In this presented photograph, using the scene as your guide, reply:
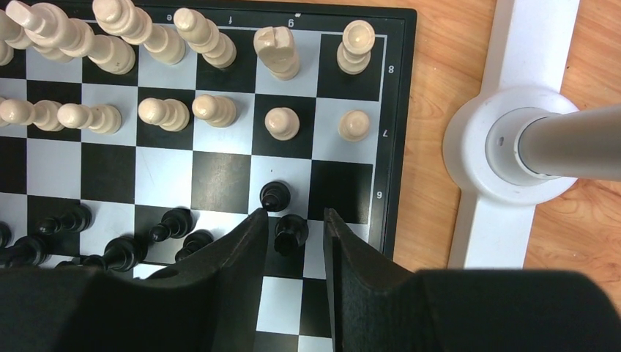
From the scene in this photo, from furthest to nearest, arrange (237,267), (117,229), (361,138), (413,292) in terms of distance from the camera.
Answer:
(117,229), (361,138), (237,267), (413,292)

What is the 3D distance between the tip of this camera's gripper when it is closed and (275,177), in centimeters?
2.6

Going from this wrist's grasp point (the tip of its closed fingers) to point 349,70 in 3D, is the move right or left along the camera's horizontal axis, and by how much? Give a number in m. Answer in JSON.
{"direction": "right", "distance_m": 0.026}

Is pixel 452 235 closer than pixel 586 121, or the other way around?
pixel 586 121

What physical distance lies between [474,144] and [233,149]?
119 mm

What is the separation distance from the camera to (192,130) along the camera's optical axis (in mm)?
166

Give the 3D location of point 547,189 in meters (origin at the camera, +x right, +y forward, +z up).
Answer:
(0.111, 0.144, -0.007)

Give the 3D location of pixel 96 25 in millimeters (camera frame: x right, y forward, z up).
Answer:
(-111, 164, 78)

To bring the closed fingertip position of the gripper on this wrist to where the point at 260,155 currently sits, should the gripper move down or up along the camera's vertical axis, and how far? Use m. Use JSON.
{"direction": "up", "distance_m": 0.029}

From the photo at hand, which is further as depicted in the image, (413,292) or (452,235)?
(452,235)

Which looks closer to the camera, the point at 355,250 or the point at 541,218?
the point at 355,250

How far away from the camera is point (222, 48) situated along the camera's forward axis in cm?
14.9

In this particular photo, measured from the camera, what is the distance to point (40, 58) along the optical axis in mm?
168

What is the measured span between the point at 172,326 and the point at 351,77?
137 mm

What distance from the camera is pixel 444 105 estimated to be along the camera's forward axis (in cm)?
17.3

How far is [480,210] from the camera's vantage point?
0.512ft

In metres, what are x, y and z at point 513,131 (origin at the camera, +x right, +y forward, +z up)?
(0.088, 0.134, 0.018)

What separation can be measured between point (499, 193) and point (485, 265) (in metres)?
0.039

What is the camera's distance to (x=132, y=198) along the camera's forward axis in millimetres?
171

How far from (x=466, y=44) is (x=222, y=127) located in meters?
0.138

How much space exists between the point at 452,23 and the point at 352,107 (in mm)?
74

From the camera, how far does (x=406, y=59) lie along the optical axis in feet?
0.514

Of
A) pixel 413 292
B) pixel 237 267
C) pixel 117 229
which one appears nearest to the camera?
pixel 413 292

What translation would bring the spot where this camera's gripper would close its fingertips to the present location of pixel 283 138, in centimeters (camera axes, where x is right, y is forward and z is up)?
(-0.6, 0.7, 3.7)

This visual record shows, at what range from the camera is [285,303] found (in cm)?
17.1

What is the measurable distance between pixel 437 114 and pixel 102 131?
17.9 cm

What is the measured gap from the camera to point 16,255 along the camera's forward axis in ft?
0.537
